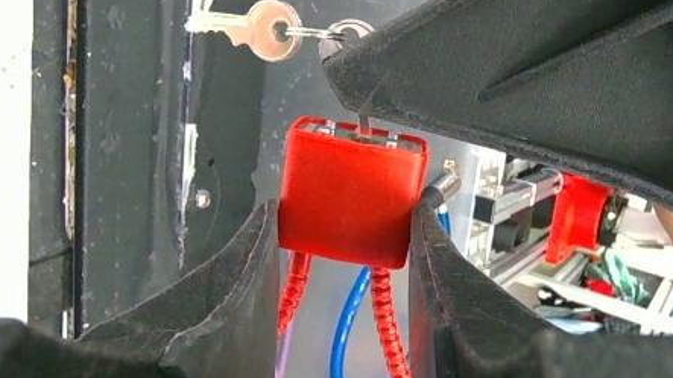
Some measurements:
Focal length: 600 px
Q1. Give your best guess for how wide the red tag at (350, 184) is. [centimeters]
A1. Approx. 3.1 cm

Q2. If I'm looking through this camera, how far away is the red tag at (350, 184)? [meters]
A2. Approx. 0.138 m

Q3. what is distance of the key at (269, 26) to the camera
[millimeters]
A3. Approx. 136 mm

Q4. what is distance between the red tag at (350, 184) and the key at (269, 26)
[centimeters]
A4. Approx. 4.1 cm

